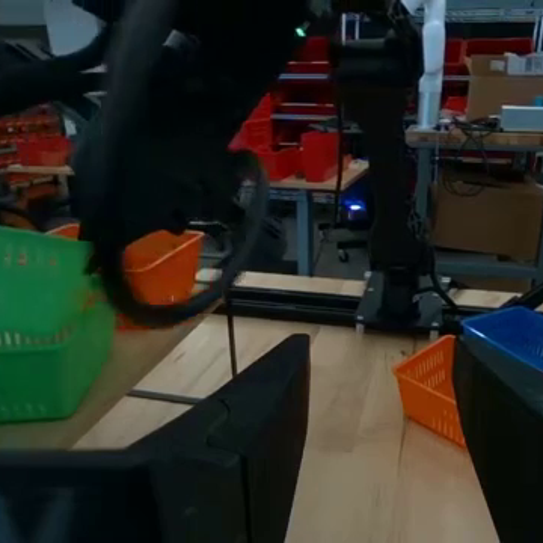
To find the green basket at pixel column 35, row 370 in a copy of this photo rotated 180 degrees, should you look on the left or right?
(A) right
(B) left
A
When the green basket at pixel column 35, row 370 is dragged toward the photo's centre, which side of it trails, left or right?
(A) right
(B) left
B
